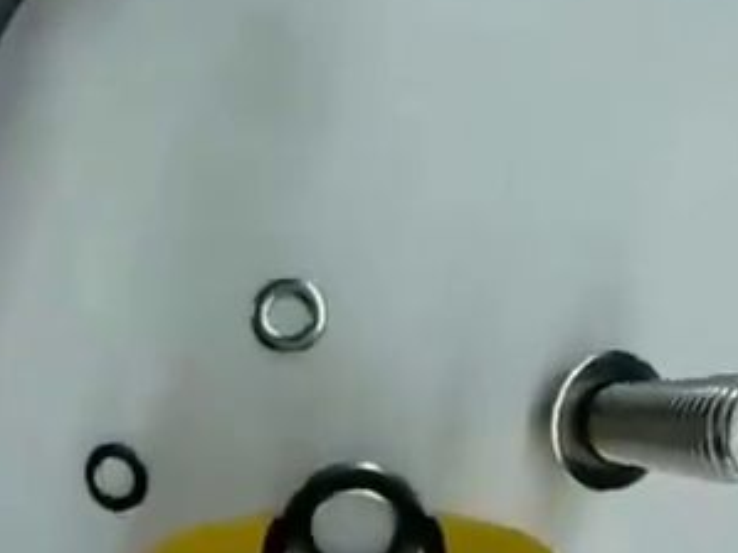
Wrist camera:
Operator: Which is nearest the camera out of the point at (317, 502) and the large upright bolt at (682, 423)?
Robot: The large upright bolt at (682, 423).
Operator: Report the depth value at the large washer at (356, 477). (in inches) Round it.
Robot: About 5 in.
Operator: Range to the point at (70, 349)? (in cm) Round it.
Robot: About 13 cm.
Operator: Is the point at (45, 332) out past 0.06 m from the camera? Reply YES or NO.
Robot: YES.
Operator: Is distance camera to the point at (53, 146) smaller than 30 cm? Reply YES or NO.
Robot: YES.
